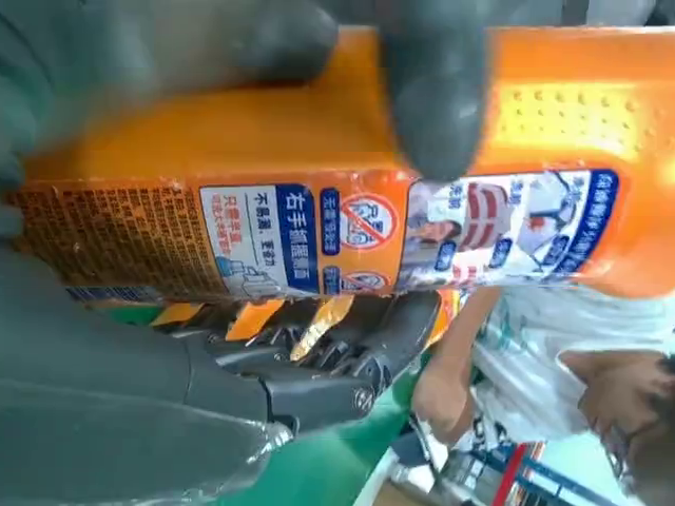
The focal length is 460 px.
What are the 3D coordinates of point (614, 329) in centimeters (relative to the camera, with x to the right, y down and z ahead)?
(51.6, 14.3, 84.7)

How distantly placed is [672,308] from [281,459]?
71.7cm

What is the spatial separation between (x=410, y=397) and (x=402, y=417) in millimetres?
45

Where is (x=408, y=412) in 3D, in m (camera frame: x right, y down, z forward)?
(0.132, 0.298, 0.847)

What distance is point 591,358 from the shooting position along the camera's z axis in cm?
87.0

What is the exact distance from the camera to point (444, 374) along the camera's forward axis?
815 mm

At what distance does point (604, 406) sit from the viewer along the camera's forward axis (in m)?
0.796

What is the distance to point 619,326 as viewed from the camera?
2.750ft

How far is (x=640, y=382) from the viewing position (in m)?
0.770

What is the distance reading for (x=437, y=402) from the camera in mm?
800

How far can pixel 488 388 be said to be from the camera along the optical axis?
104.6 cm

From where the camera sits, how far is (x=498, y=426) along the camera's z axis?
1003 millimetres

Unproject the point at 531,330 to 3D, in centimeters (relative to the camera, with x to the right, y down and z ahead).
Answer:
(40.5, 16.3, 95.3)

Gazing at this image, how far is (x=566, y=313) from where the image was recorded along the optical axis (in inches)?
35.21

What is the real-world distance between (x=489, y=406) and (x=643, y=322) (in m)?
0.370
